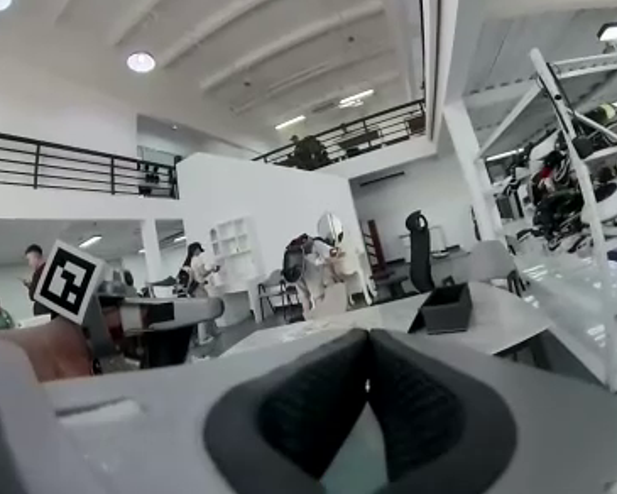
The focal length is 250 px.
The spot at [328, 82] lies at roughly 706 centimeters from the camera.
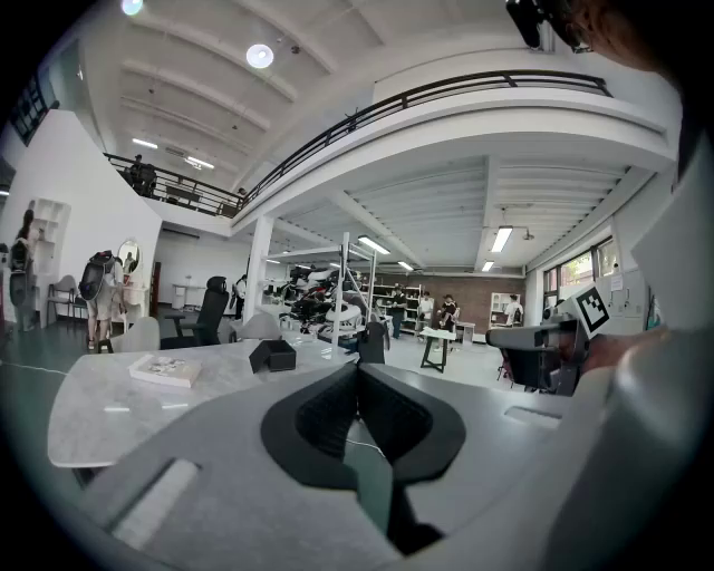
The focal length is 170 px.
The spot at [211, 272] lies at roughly 453 centimeters from the camera.
